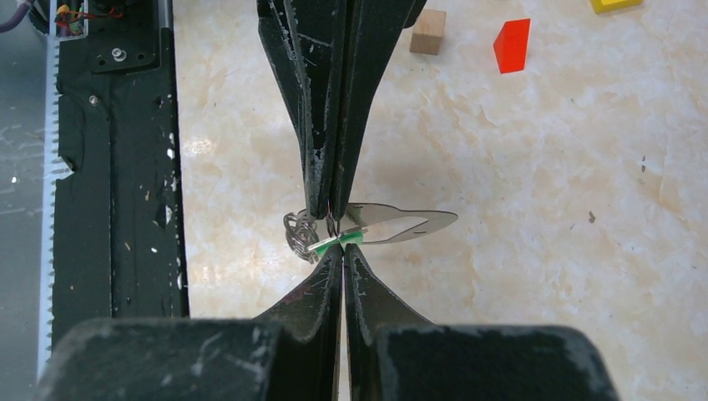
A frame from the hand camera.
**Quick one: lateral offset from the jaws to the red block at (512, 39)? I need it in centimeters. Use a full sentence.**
The lateral move that lines the hand up with the red block at (512, 39) is 16.0 centimeters right.

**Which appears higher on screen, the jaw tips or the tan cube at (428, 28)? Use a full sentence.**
The tan cube at (428, 28) is higher in the frame.

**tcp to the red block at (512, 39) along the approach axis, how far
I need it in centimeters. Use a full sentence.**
For the fingertips to be even with the red block at (512, 39), the arm must advance 26.8 centimeters.

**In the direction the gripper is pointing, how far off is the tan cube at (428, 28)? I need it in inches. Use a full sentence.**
Projected onto the approach axis, the distance from the fingertips to the tan cube at (428, 28) comes to 10.8 inches.

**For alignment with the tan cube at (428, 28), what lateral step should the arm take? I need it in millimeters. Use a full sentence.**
With respect to the gripper tips, the lateral displacement of the tan cube at (428, 28) is 77 millimeters right.

